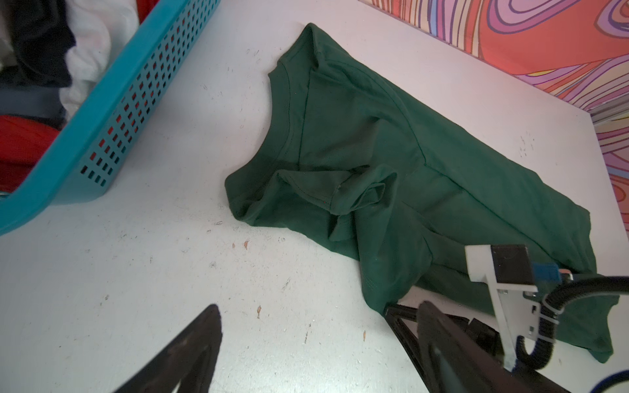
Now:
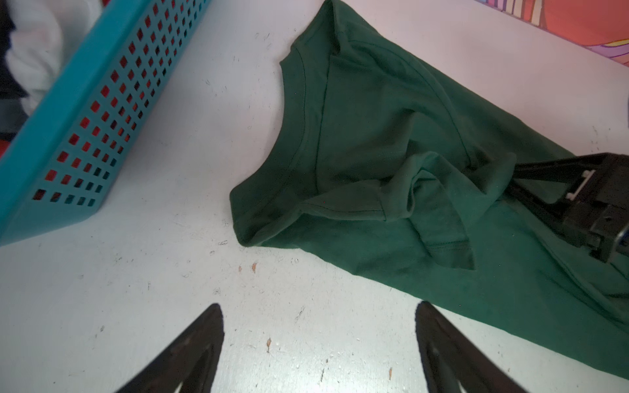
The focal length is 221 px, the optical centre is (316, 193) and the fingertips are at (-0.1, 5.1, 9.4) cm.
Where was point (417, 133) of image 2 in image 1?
[382, 135]
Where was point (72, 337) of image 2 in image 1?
[78, 305]
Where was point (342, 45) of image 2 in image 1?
[320, 63]
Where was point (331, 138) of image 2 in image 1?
[311, 137]
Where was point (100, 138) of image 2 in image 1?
[119, 126]
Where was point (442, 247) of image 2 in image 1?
[399, 231]
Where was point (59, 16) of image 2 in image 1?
[108, 26]
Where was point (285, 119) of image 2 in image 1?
[273, 120]
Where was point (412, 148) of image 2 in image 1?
[377, 149]
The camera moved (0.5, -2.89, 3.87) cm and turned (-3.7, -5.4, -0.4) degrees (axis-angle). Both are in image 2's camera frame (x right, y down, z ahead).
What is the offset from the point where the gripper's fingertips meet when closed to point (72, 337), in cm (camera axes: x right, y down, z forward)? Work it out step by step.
Match in image 1: (78, 305)
Lens distortion: small
Without the rotation = (78, 305) rotated by (3.7, 5.4, 0.4) degrees = (124, 277)
Shift in y = 277 - 337 = -60 px
Pixels from centre = 277 - 193 = 84 px
Depth = (focal length * move down - pixels from centre * move ahead) / shift = (221 * (-2.89) - 84 * 3.87) / (-60) = (-638.69 - 325.08) / (-60) = -963.77 / (-60) = 16.1 cm
Right of the camera ~ -17.9 cm
Down from the camera ~ 9.9 cm
Offset = (right, down, depth) - fingertips = (-17.9, 9.9, 16.1) - (-0.1, 5.1, 9.4) = (-17.8, 4.8, 6.7) cm
Between the fingers? no
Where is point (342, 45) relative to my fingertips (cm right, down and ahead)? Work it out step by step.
Match in image 1: (320, 63)
Lens distortion: small
Without the rotation = (320, 63) rotated by (3.7, 5.4, 0.4) degrees = (343, 42)
Shift in y = 42 - 45 = -3 px, too small to triangulate
Depth by eye ~ 23.6 cm
Right of the camera ~ 2.8 cm
Down from the camera ~ -14.8 cm
Offset = (right, down, depth) - fingertips = (2.8, -14.8, 23.6) - (-0.1, 5.1, 9.4) = (2.9, -19.9, 14.2) cm
Between the fingers? no
